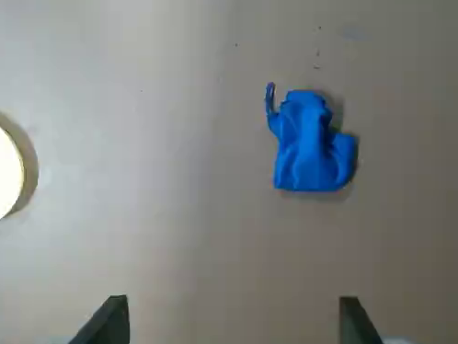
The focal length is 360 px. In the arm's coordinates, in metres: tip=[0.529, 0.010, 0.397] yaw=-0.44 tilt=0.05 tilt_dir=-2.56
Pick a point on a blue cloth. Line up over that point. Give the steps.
Blue cloth: pixel (316, 155)
Going straight down, the gripper lands at: (258, 170)
Error right in the image ≈ 0.084 m
Error up in the image ≈ 0.025 m
Image right, in the arm's axes = (cos(yaw), sin(yaw)) = (cos(-0.44), sin(-0.44)) = (0.905, -0.426)
Image up, in the arm's axes = (-sin(yaw), cos(yaw)) = (0.426, 0.905)
Move = error right × image right + error up × image up = 0.084 × (0.905, -0.426) + 0.025 × (0.426, 0.905) = (0.087, -0.013) m
New position = tip + move = (0.529, 0.010) + (0.087, -0.013) = (0.616, -0.003) m
Distance to move = √(0.087² + (-0.013)²) = 0.088 m
Lined up before the move (within 0.02 m)? 0.088 ≥ 0.02, so no
